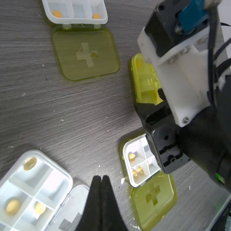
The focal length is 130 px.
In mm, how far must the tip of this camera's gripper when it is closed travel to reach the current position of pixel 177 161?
93

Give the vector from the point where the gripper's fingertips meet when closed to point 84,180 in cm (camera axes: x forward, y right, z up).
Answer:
(8.2, -3.0, -3.7)

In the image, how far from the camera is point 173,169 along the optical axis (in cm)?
15.0

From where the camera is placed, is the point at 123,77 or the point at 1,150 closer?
the point at 1,150

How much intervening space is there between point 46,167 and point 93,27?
0.196 meters

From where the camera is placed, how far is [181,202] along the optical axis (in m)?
0.295

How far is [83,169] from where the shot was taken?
177mm

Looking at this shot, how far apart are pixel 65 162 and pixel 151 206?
0.176 m

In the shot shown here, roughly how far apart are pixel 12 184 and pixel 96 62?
17.9cm

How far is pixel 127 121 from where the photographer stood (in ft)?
0.746

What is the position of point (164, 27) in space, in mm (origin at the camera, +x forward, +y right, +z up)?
(103, 37, 63)

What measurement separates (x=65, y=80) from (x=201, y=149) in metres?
0.164

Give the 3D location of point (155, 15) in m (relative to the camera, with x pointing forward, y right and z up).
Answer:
(0.104, 0.030, 0.073)

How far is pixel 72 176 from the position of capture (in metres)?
0.168

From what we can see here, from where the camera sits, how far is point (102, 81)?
0.203 metres

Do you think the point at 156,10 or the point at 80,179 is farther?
the point at 80,179

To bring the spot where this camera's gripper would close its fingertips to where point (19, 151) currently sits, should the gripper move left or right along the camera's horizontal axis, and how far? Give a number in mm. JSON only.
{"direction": "left", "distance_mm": 96}

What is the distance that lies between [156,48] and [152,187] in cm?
21.9

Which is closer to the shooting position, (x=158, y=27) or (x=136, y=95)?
(x=158, y=27)

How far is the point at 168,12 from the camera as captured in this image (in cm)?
10.3

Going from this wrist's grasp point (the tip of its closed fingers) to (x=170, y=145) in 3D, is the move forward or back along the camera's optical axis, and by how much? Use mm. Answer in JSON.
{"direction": "forward", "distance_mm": 44}

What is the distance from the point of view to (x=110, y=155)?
20.4 centimetres

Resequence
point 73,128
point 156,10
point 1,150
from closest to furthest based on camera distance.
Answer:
point 156,10
point 1,150
point 73,128

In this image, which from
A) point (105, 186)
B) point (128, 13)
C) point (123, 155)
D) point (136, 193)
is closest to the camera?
point (105, 186)

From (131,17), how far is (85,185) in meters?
0.286

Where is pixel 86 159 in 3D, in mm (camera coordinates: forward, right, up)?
(180, -41, -59)

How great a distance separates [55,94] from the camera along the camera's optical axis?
6.29 inches
